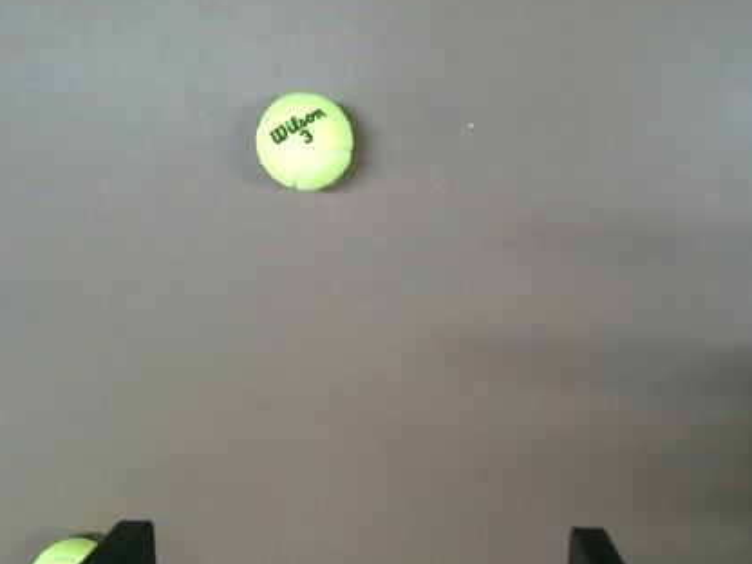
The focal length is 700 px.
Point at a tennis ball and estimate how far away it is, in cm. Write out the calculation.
Location: (302, 132)
Opposite edges: (257, 129), (352, 153)
Span in pixels = √((352 - 257)² + (153 - 129)²) = 98 px
True span ≈ 6.8 cm
Depth = focal length · true span / span in pixels = 700 · 6.8 / 98 = 48.6 cm
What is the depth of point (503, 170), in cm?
54.1
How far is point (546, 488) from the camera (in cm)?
59.8
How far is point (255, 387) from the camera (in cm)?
58.6
